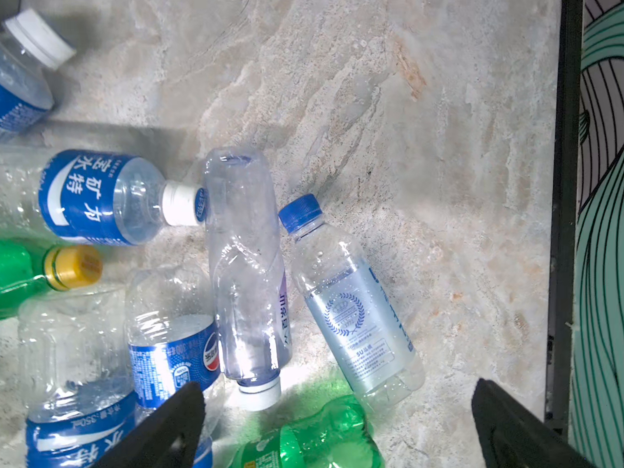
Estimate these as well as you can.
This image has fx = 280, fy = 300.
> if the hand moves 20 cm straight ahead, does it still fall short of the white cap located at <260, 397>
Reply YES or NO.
NO
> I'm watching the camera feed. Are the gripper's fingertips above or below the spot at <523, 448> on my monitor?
above
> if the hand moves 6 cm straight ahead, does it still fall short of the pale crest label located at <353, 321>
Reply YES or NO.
YES
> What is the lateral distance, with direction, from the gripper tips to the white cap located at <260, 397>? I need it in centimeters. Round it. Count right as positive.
-6
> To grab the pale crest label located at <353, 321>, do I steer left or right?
right
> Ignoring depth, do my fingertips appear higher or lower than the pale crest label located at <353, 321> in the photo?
lower
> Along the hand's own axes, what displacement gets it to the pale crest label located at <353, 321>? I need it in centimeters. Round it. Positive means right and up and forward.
(1, -5, 9)
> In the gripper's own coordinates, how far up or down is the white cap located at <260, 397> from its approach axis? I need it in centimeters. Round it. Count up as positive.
-11
